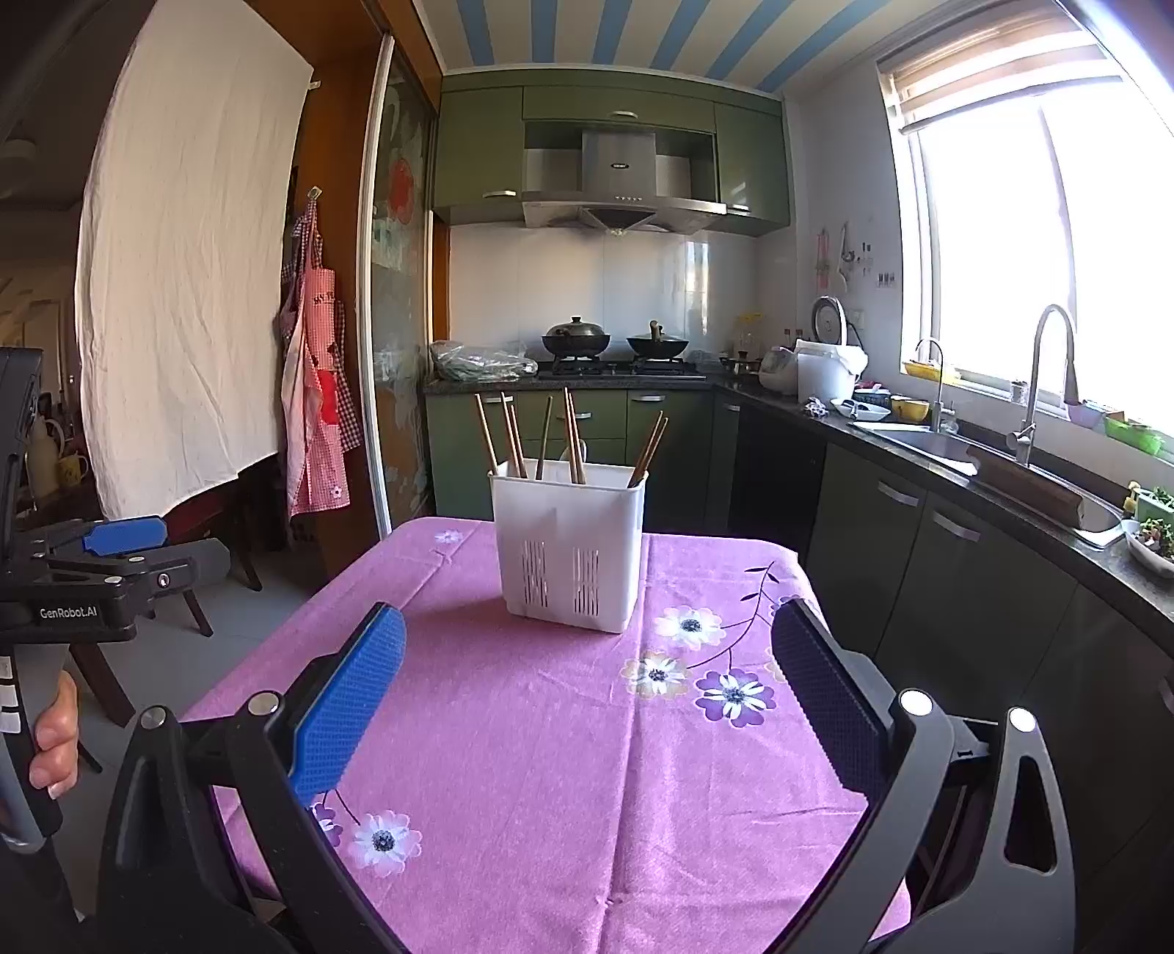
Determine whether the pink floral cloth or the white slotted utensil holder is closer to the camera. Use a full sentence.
In this photo, of the pink floral cloth and the white slotted utensil holder, the one closer to the camera is the pink floral cloth.
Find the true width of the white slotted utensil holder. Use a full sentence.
Side to side, the width of the white slotted utensil holder is about 14.1 cm.
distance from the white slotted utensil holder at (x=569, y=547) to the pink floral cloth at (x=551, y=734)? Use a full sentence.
Measured point to point, the white slotted utensil holder and the pink floral cloth are 17.2 cm apart.
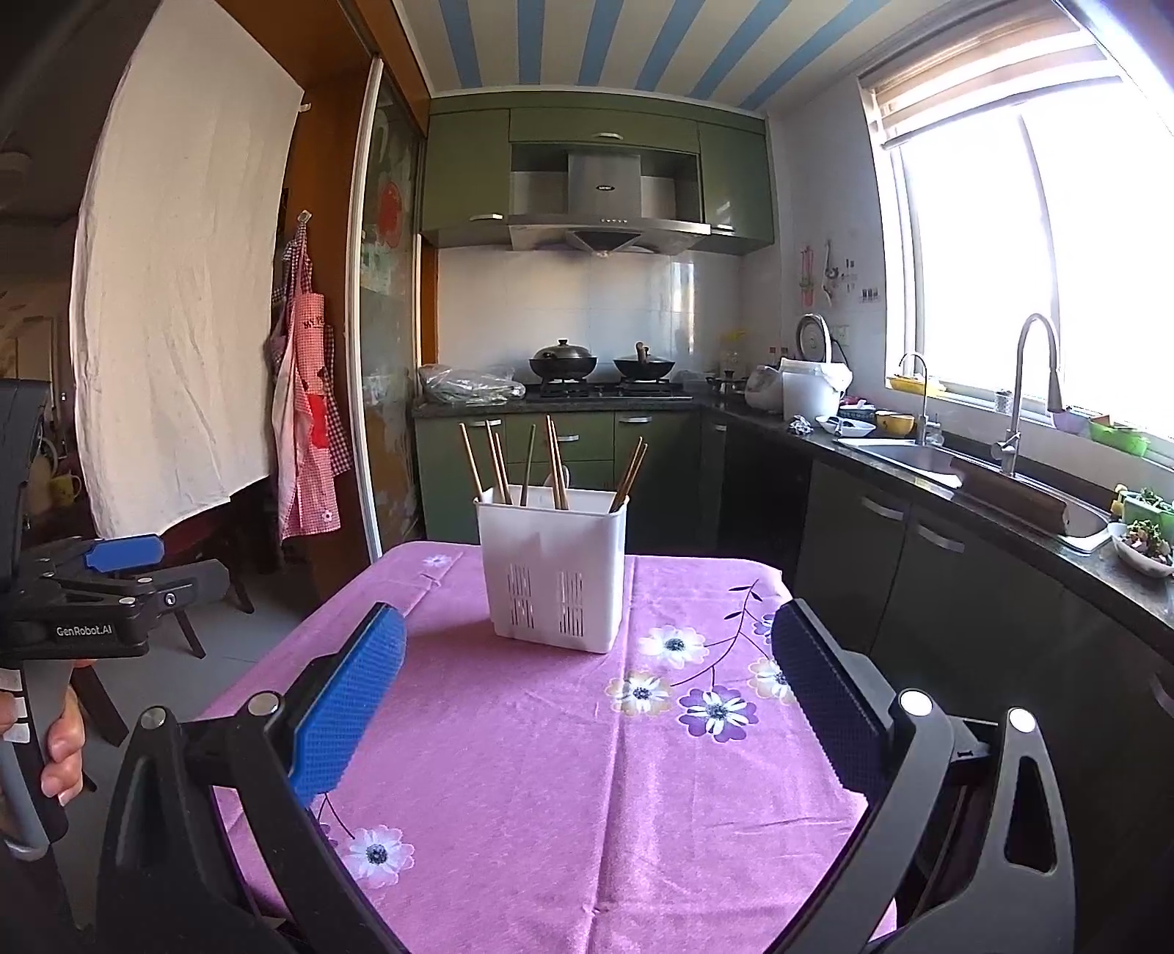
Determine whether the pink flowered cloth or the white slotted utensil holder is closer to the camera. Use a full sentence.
In this photo, of the pink flowered cloth and the white slotted utensil holder, the one closer to the camera is the pink flowered cloth.
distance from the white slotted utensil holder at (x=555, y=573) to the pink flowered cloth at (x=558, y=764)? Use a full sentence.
Measured point to point, the white slotted utensil holder and the pink flowered cloth are 18.1 cm apart.
